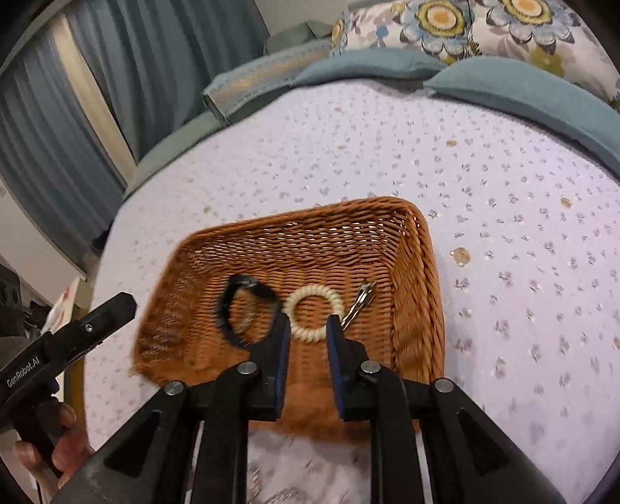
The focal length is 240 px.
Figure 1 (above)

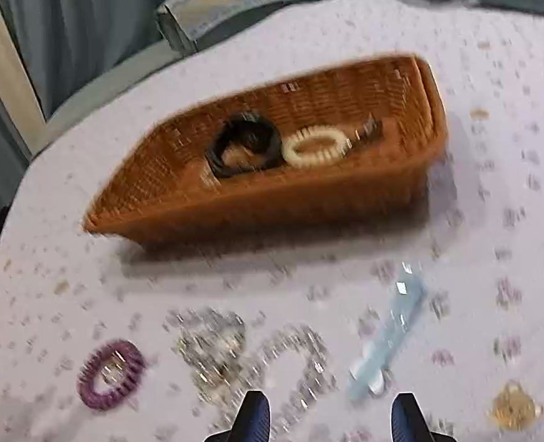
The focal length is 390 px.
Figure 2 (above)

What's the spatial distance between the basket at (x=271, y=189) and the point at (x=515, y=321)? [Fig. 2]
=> 15.0 cm.
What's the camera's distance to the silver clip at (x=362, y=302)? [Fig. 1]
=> 20.2 cm.
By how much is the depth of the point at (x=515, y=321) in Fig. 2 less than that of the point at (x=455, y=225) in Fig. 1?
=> 8.6 cm.
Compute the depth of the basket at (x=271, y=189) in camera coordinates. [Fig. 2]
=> 22.0 cm.
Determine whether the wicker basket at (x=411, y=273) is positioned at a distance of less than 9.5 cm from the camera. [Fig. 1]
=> No.
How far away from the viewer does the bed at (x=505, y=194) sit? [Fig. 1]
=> 24.6 cm.
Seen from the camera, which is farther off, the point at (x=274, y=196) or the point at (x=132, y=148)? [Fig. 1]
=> The point at (x=132, y=148).
